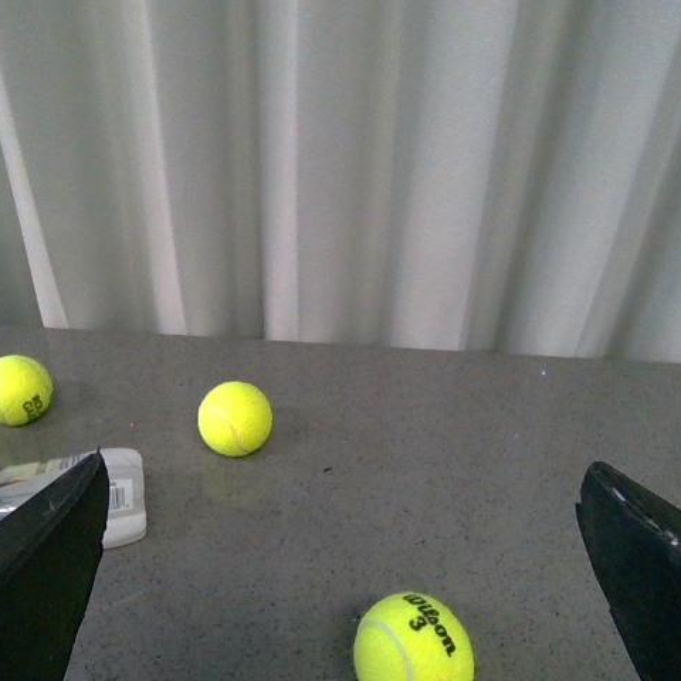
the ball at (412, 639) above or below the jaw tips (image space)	Below.
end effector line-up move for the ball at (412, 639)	2.3 inches to the right, then 8.7 inches down.
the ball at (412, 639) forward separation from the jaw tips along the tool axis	4.3 inches.
